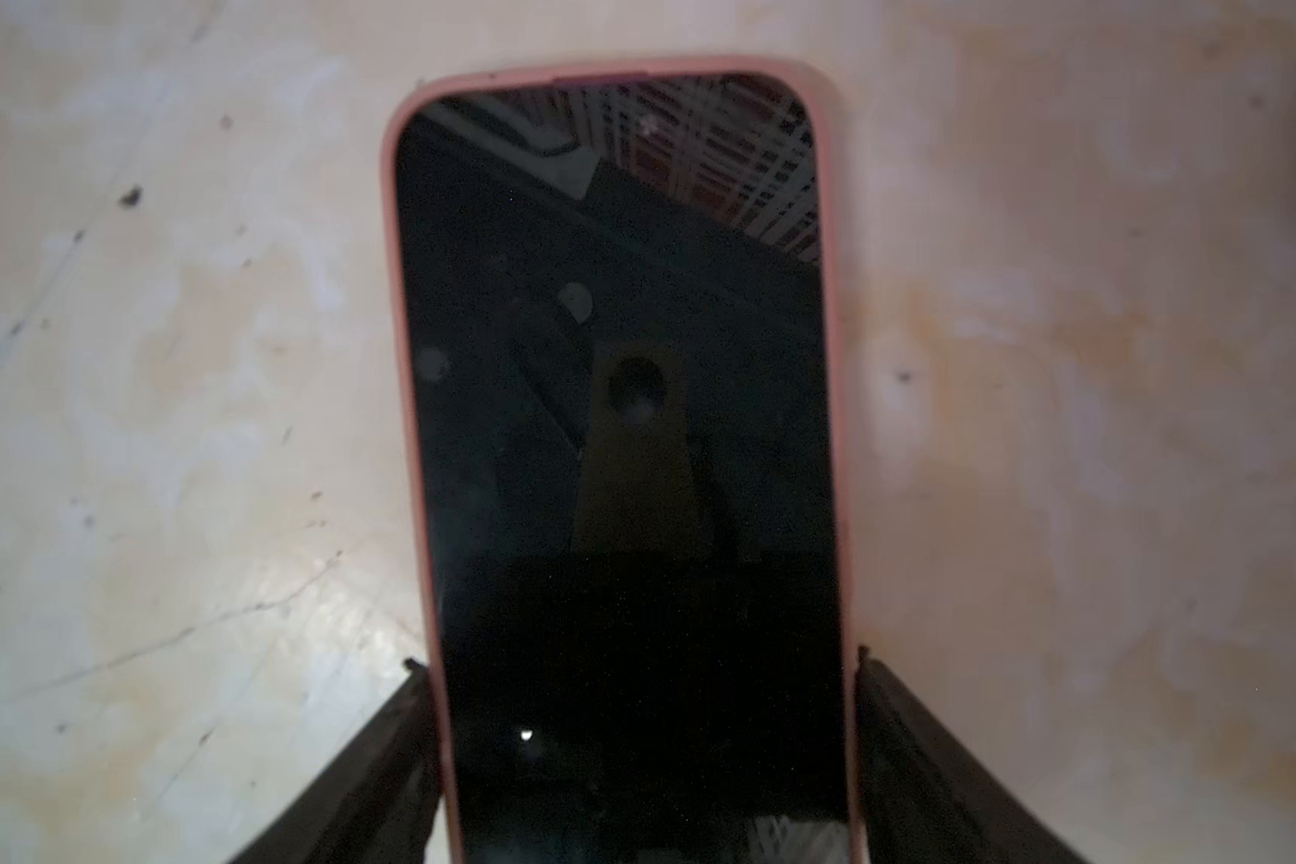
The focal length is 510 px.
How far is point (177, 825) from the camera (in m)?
0.101
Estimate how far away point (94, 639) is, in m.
0.098
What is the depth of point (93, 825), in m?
0.101
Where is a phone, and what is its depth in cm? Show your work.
Pixel: (612, 232)
Endpoints: (412, 486), (837, 466)
Size in the image = sqrt((837 - 412)**2 + (486 - 466)**2) = 425 px
Actual size ~ 7.4 cm
Depth = focal length * actual size / size in the image = 510 * 7.4 / 425 = 8.9 cm
